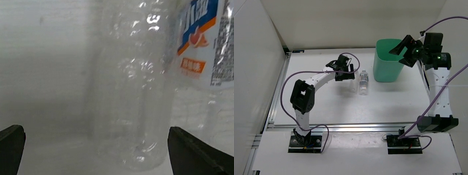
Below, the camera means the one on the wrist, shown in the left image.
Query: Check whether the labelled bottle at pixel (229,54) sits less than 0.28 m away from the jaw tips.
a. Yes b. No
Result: a
